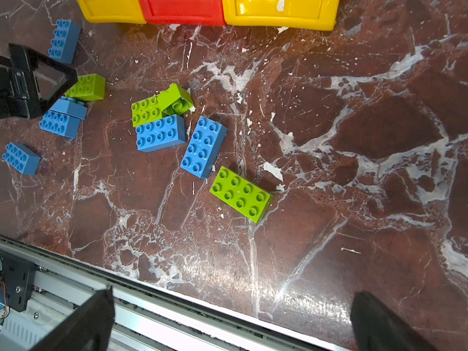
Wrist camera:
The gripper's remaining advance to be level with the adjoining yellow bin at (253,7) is 23.9 cm.
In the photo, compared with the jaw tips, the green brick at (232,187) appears higher.
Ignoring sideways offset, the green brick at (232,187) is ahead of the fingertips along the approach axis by 16.5 cm.
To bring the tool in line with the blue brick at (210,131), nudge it left.
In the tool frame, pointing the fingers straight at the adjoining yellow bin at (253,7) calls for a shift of 3.0 cm right and 11.1 cm up.
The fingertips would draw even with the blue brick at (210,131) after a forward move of 20.6 cm.
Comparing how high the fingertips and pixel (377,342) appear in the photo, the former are higher.
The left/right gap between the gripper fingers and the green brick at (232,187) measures 0.6 cm right.
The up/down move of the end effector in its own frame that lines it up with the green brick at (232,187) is 5.5 cm down.
